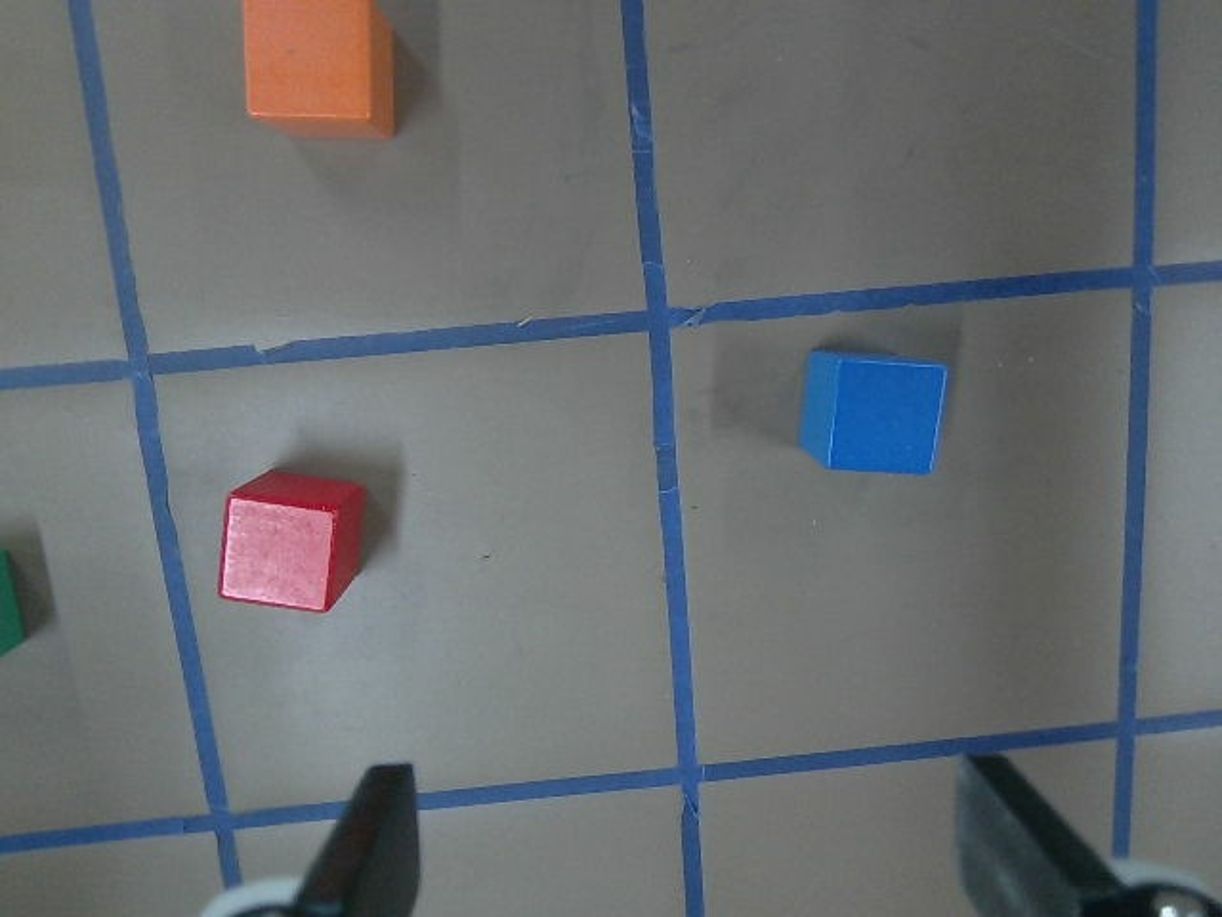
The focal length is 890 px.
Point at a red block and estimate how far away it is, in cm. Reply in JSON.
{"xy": [291, 545], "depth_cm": 38.4}
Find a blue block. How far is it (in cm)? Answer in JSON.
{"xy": [871, 409], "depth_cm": 38.4}
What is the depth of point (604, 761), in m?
0.465
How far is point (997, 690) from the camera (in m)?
0.467
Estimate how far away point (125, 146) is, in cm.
39.7
